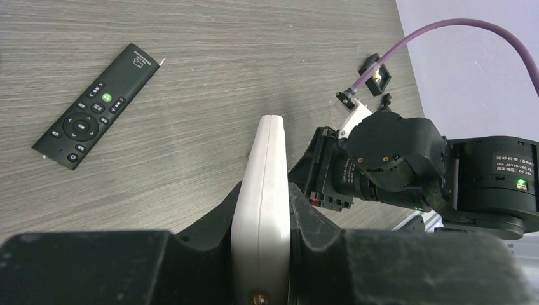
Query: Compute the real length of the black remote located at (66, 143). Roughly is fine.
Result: 0.15 m
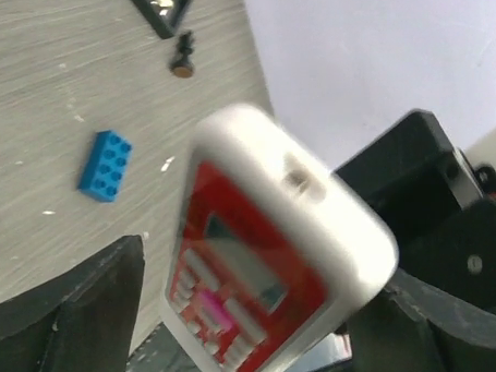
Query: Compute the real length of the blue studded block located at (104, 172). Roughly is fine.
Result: 0.07 m
